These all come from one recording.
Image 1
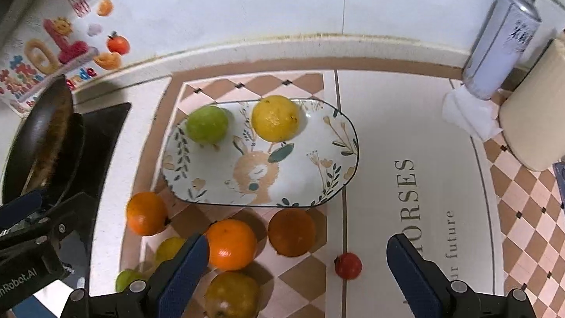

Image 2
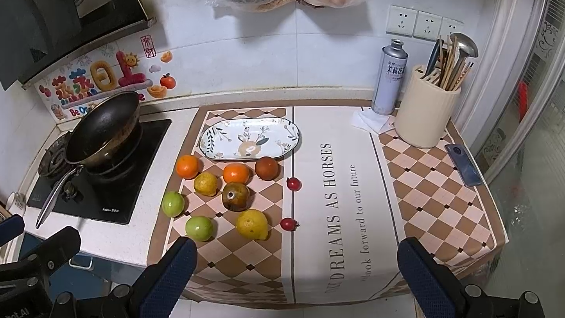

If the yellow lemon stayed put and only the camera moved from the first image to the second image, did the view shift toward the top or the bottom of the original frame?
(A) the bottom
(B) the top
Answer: (B)
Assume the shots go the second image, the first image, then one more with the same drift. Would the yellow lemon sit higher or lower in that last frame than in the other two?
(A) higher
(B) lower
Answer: (A)
